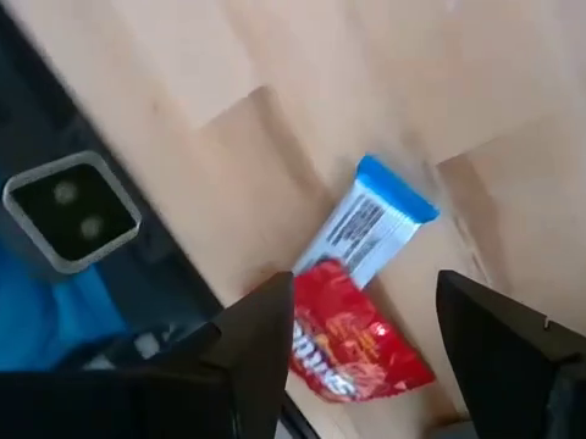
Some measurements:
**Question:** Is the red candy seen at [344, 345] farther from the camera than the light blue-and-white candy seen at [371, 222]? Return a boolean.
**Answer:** true

